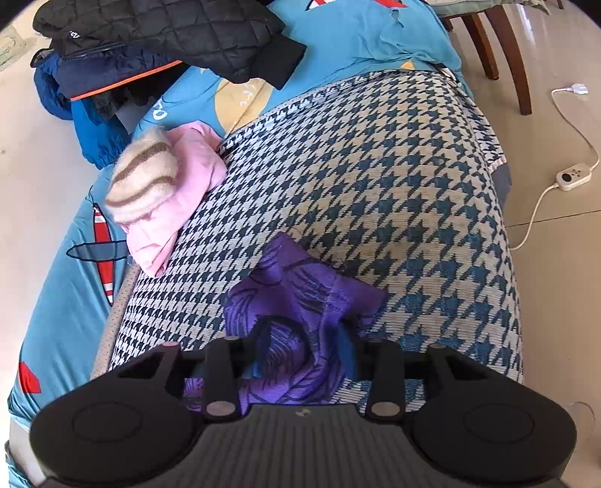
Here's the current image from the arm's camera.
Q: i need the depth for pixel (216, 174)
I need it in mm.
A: It's roughly 381 mm from the lens.
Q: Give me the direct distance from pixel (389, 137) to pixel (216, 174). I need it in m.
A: 0.252 m
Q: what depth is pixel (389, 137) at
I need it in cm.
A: I'd say 23.7 cm.
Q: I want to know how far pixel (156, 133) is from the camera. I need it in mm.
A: Roughly 384 mm.
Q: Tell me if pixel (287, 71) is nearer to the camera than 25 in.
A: yes
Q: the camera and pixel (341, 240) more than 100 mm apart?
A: yes
